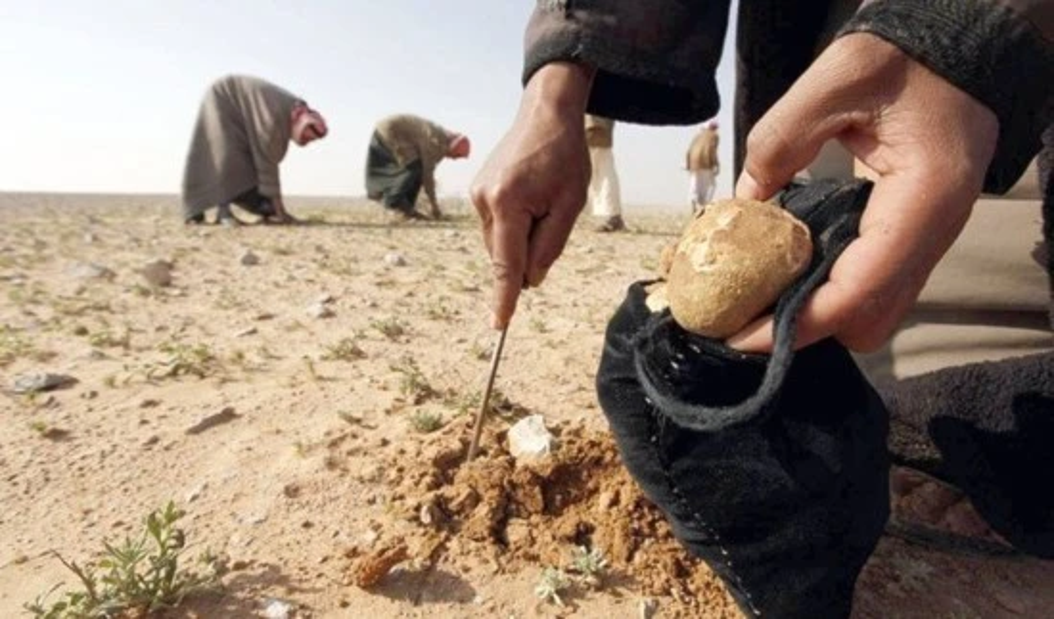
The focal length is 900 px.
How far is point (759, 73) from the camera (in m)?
1.63
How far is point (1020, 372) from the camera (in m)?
1.35
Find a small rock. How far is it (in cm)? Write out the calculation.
Location: (41, 382)
Edge pixels: (12, 386), (75, 378)
Span in the image = √((75 - 12)² + (386 - 378)²) = 64 px
True span ≈ 14.1 cm
Distance = focal length × true span / span in the image = 900 × 14.1 / 64 = 198.3 cm
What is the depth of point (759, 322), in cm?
102.5
